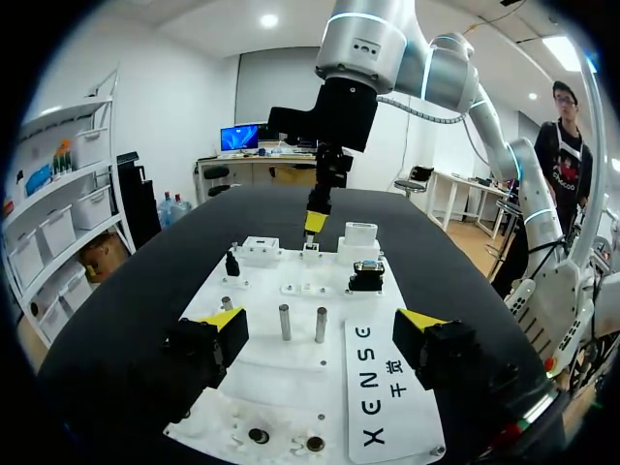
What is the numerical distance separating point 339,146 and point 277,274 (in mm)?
177

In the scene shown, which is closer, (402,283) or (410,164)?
(402,283)

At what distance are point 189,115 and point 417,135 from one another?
3097mm

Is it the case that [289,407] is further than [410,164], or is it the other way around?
[410,164]

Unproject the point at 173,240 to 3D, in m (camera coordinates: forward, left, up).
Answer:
(0.340, 0.297, -0.008)

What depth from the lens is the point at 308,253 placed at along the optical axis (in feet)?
0.96

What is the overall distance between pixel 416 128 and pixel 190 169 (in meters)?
3.14

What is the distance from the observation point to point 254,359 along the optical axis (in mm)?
146

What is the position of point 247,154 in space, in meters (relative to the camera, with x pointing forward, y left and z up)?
(2.496, 0.977, 1.116)

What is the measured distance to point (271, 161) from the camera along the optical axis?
7.370ft

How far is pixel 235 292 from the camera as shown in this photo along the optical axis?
226 millimetres

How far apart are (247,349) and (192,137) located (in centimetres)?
276.3

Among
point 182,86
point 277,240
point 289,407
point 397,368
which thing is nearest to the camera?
point 289,407

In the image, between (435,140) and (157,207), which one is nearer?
(157,207)

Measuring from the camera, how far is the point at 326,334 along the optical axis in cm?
18.1

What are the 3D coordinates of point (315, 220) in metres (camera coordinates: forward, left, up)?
(0.241, 0.005, 0.019)

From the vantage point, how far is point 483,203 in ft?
8.62

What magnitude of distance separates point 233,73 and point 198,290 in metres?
3.73

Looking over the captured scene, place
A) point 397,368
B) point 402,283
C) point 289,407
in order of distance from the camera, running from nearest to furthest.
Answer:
point 289,407
point 397,368
point 402,283

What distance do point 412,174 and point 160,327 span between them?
225.9 centimetres

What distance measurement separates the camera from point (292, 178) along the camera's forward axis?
1683 mm

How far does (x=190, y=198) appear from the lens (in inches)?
87.03

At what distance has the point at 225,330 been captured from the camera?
79mm
